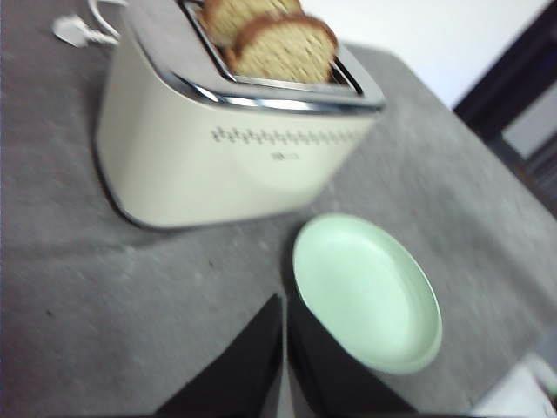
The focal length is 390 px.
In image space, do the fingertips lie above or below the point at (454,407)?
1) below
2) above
2
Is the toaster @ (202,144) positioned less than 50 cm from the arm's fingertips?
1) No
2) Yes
2
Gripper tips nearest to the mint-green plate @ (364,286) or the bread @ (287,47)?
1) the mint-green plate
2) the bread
2
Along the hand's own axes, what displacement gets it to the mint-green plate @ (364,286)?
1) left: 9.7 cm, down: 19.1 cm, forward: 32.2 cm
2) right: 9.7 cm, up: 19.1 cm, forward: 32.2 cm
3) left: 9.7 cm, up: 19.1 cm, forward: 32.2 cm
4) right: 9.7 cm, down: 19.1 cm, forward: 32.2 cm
4
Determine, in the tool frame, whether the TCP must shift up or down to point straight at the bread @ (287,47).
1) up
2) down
1
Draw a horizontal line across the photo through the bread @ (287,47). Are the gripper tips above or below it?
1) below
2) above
1
